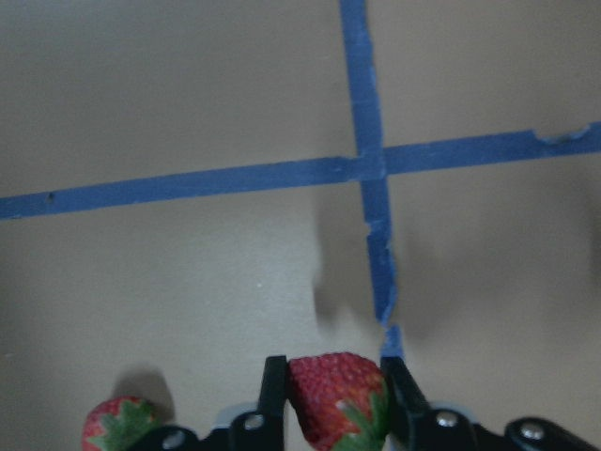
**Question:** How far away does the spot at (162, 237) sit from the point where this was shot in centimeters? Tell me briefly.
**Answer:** About 18.3 cm.

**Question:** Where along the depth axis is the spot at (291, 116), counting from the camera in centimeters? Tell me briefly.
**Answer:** Around 16.0 cm.

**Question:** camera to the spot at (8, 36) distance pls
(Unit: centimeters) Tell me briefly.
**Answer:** The spot at (8, 36) sits about 17.5 cm away.

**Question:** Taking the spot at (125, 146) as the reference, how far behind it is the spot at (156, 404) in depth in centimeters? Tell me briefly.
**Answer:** by 3.0 cm

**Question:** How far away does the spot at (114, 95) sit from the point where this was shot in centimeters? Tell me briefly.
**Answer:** Looks like 17.2 cm.

